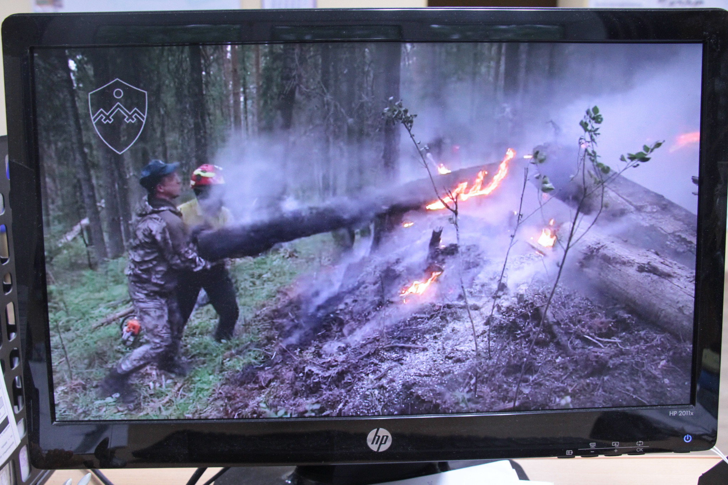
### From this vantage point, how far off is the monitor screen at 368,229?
39.8 centimeters.

